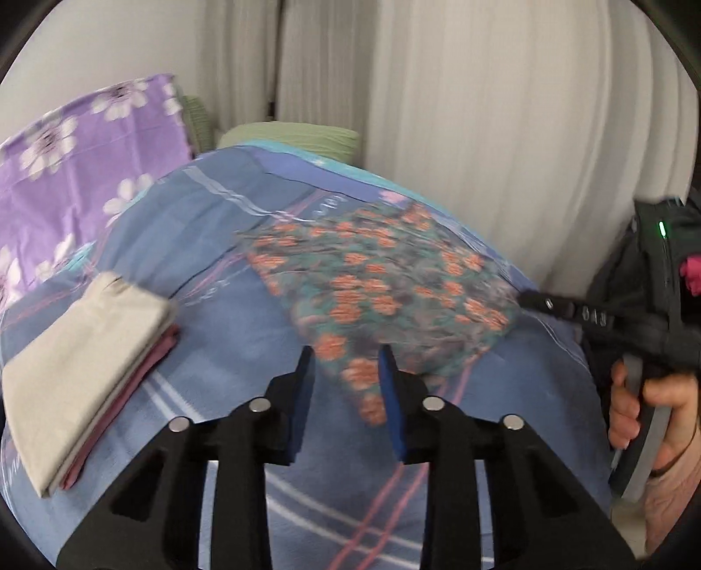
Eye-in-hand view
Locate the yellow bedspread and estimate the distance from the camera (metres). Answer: No yellow bedspread visible
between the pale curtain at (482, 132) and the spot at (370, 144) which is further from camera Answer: The spot at (370, 144)
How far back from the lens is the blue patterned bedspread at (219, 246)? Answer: Approx. 0.371 metres
